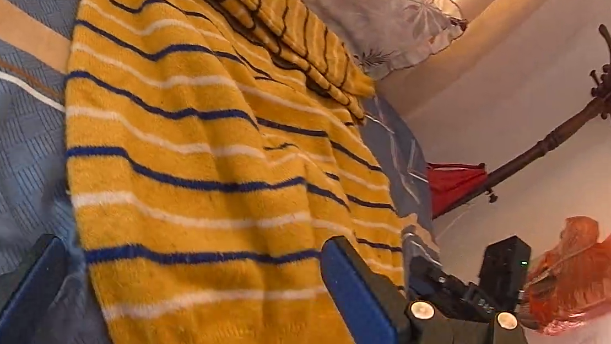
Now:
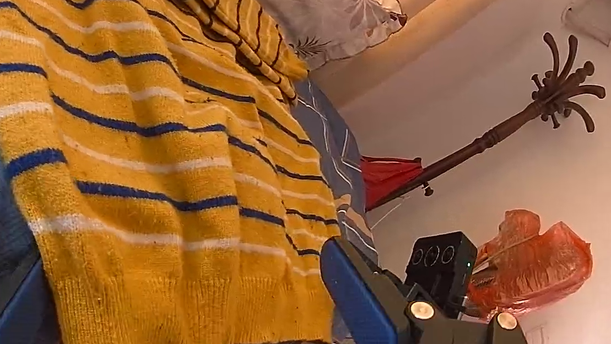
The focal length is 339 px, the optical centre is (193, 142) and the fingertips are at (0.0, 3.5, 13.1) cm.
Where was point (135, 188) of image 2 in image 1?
[221, 251]
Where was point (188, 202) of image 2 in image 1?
[270, 256]
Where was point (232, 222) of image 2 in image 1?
[310, 273]
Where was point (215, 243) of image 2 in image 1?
[294, 294]
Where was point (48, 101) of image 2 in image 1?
[128, 187]
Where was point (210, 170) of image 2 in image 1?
[291, 225]
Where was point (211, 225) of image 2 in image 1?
[291, 278]
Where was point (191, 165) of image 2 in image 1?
[273, 222]
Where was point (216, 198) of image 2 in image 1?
[296, 252]
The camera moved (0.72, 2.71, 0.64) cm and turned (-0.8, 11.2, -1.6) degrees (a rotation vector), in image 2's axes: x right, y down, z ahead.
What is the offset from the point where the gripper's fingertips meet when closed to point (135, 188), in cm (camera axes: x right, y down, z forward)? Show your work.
Match in image 1: (221, 251)
Lens distortion: small
Corrected for the turn = (221, 251) rotated by (0.8, -11.2, 1.6) degrees = (152, 246)
Shift in y = 246 - 188 = 58 px
Pixels from centre = 246 - 142 = 104 px
Depth = (focal length * move down - pixels from centre * move ahead) / shift = (339 * 2.71 - 104 * 0.64) / 58 = (918.69 - 66.56) / 58 = 852.13 / 58 = 14.7 cm
Right of the camera = (x - centre x) * depth / focal length = (135 - 193) * 14.7 / 339 = -2.5 cm
Down from the camera = (y - centre y) * depth / focal length = (188 - 142) * 14.7 / 339 = 2.0 cm
From the fingertips = (right, down, depth) - fingertips = (-2.5, 2.0, 14.7) - (0.0, 3.5, 13.1) = (-2.5, -1.5, 1.6) cm
Would closing now pinch that exact spot? no
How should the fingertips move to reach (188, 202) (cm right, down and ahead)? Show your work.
Match in image 1: (270, 256)
Lens distortion: too large to triangulate
Depth: about 15.5 cm
Right of the camera = (x - centre x) * depth / focal length = (188 - 193) * 15.5 / 339 = -0.2 cm
Down from the camera = (y - centre y) * depth / focal length = (202 - 142) * 15.5 / 339 = 2.7 cm
From the fingertips = (right, down, depth) - fingertips = (-0.2, 2.7, 15.5) - (0.0, 3.5, 13.1) = (-0.2, -0.8, 2.4) cm
Would closing now pinch that exact spot? no
